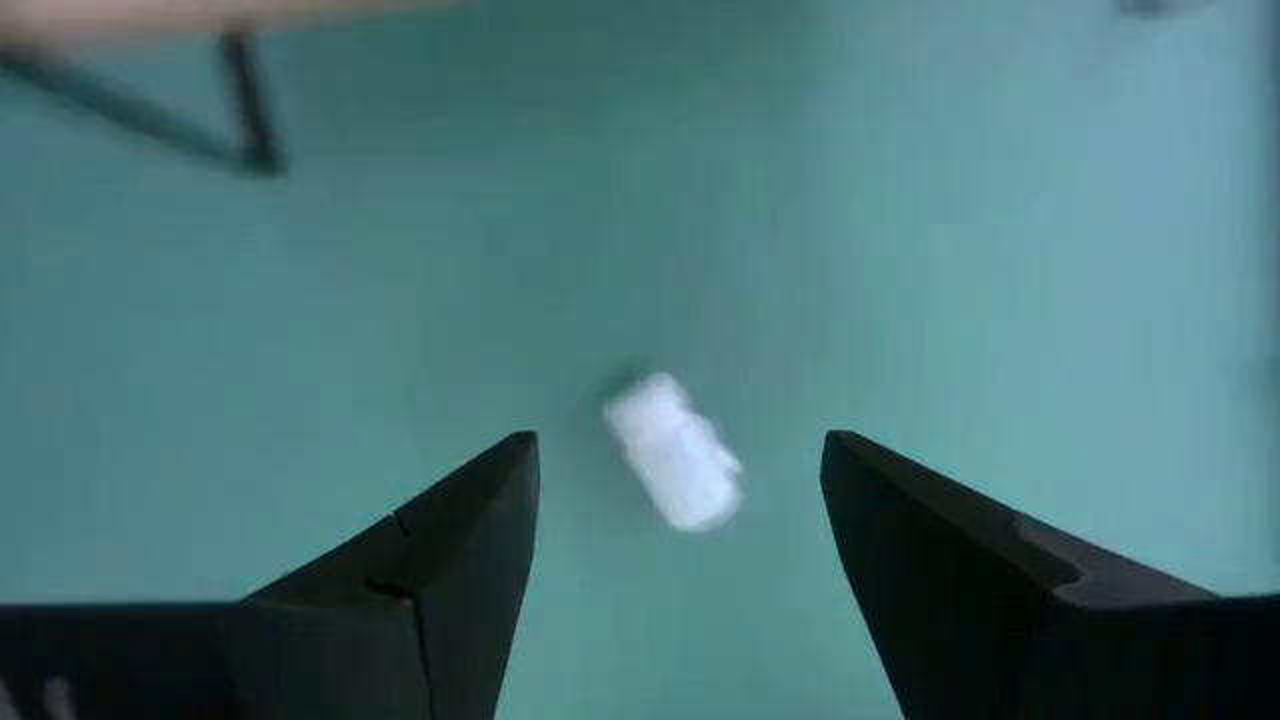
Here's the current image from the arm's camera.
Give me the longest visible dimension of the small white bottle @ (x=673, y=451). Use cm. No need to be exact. ~8cm
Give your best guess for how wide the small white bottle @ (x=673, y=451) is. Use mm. ~39mm
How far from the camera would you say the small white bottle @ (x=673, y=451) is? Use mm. ~295mm
